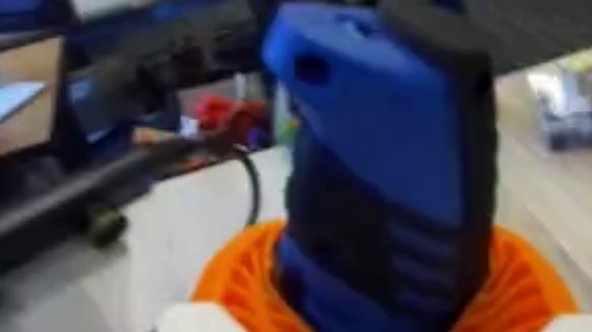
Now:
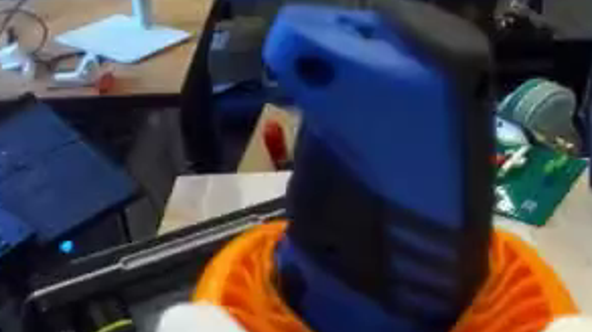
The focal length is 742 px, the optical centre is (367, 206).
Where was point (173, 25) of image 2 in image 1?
[25, 79]
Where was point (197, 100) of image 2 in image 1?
[70, 144]
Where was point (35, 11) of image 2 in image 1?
out of view
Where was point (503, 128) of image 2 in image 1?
hidden
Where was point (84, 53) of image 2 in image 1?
out of view
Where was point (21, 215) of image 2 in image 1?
out of view
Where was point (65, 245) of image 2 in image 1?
out of view
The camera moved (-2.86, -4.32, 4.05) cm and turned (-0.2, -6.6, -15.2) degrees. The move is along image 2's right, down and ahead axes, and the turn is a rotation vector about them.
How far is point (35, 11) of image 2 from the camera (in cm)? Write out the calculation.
Match in image 1: out of view, so can't triangulate
Depth by eye: about 171.7 cm
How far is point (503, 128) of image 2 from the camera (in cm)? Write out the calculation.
Match in image 1: hidden, so can't triangulate
Depth by eye: about 103.9 cm
